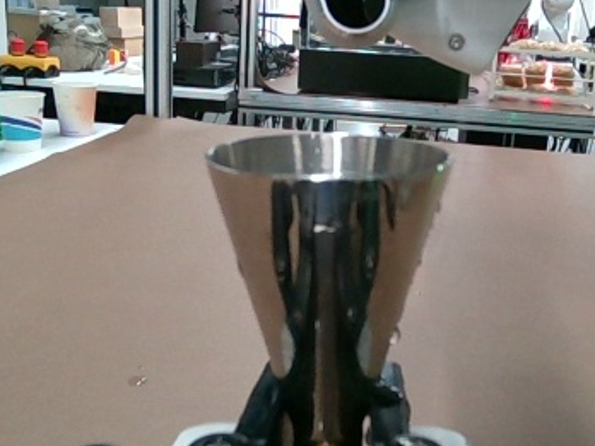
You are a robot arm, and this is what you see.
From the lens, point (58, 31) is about 204 centimeters away.
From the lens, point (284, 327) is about 13 centimeters away.
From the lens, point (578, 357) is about 45 centimeters away.
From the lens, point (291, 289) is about 12 centimeters away.
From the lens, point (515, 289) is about 56 centimeters away.
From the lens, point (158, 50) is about 123 centimeters away.
